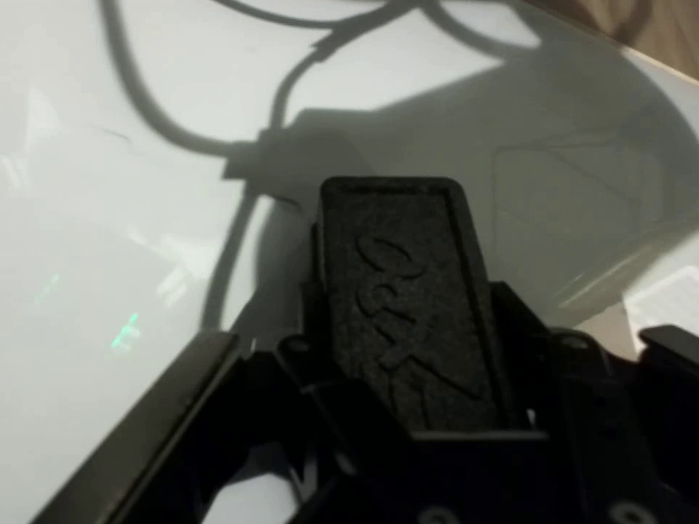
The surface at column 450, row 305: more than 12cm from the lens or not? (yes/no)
Yes

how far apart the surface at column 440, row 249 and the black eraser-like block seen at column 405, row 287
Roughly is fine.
2cm

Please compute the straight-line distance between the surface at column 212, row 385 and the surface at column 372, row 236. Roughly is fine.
7cm

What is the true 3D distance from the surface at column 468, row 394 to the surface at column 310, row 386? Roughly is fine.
5cm

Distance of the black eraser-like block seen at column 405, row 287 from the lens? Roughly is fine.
15cm

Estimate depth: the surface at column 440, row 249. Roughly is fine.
16cm

